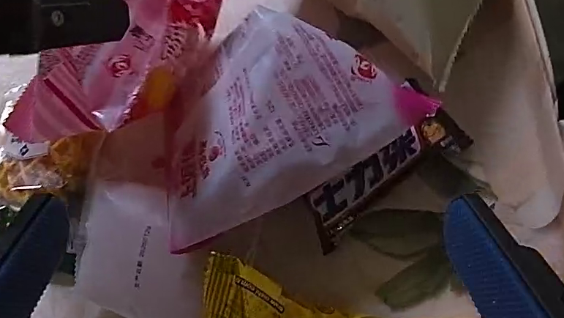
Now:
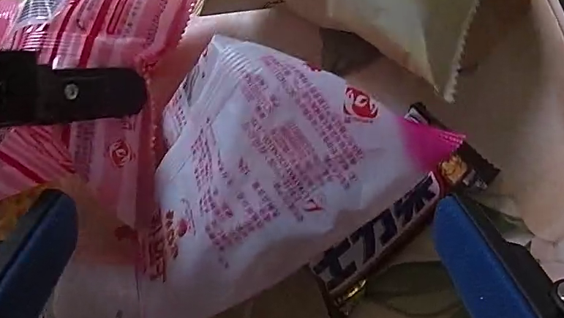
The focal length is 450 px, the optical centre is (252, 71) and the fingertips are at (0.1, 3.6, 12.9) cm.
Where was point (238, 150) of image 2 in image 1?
[267, 93]
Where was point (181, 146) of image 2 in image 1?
[218, 90]
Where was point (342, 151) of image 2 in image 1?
[347, 101]
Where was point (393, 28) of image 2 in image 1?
[408, 32]
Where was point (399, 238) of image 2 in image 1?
[384, 183]
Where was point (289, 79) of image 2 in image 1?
[312, 43]
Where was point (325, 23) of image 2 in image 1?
[348, 12]
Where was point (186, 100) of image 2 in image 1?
[225, 53]
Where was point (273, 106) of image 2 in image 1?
[298, 62]
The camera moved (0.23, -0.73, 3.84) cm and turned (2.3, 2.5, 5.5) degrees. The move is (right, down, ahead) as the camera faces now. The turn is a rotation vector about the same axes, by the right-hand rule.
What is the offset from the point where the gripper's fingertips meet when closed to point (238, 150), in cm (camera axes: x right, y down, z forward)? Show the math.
In image 1: (267, 93)
Lens distortion: small
With the camera's turn undone = (267, 93) rotated by (-2.3, -2.5, -5.5) degrees = (250, 111)
Shift in y = 111 − 150 = -39 px
Pixels from centre = 111 − 71 = 40 px
Depth = (focal length × move down − pixels from centre × move ahead) ÷ shift = (450 × (-0.73) − 40 × 3.84) ÷ (-39) = (-328.5 − 153.6) ÷ (-39) = -482.1 ÷ (-39) = 12.4 cm
Right of the camera = (x − centre x) × depth ÷ focal length = (238 − 252) × 12.4 ÷ 450 = -0.4 cm
Down from the camera = (y − centre y) × depth ÷ focal length = (150 − 71) × 12.4 ÷ 450 = 2.2 cm
From the fingertips = (right, down, depth) − fingertips = (-0.4, 2.2, 12.4) − (0.1, 3.6, 12.9) = (-0.5, -1.4, -0.5) cm
Between the fingers? maybe
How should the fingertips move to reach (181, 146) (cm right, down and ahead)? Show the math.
In image 1: (218, 90)
Lens distortion: small
With the camera's turn undone = (218, 90) rotated by (-2.3, -2.5, -5.5) degrees = (201, 112)
Shift in y = 112 − 146 = -34 px
Pixels from centre = 112 − 71 = 41 px
Depth = (focal length × move down − pixels from centre × move ahead) ÷ shift = (450 × (-0.73) − 41 × 3.84) ÷ (-34) = (-328.5 − 157.44) ÷ (-34) = -485.94 ÷ (-34) = 14.3 cm
Right of the camera = (x − centre x) × depth ÷ focal length = (181 − 252) × 14.3 ÷ 450 = -2.3 cm
Down from the camera = (y − centre y) × depth ÷ focal length = (146 − 71) × 14.3 ÷ 450 = 2.4 cm
From the fingertips = (right, down, depth) − fingertips = (-2.3, 2.4, 14.3) − (0.1, 3.6, 12.9) = (-2.4, -1.2, 1.4) cm
Between the fingers? no
